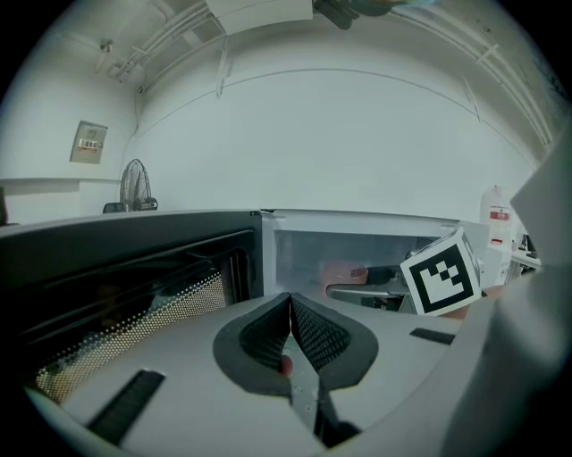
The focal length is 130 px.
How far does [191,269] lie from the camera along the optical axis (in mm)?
88

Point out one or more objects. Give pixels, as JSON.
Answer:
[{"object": "cup", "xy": [340, 270]}]

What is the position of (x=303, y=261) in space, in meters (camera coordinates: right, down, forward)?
(0.052, 0.105, 0.414)

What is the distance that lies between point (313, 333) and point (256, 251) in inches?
4.51

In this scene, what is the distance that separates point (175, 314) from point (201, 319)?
4.6 centimetres

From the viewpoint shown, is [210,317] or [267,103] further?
[267,103]

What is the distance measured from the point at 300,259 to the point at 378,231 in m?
0.282

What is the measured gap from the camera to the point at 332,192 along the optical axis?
7.02 inches

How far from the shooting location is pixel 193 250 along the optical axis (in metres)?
0.084

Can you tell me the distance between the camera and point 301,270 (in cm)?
41.4

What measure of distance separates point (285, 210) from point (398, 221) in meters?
0.156

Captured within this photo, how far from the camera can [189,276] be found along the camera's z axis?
3.42 inches

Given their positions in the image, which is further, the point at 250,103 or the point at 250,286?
the point at 250,103

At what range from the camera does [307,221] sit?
178 mm

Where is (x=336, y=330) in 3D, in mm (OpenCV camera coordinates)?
(27, 56, 60)

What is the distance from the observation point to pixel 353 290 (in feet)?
0.510

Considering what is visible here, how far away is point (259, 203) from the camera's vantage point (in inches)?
8.28

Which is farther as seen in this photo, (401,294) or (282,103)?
(282,103)
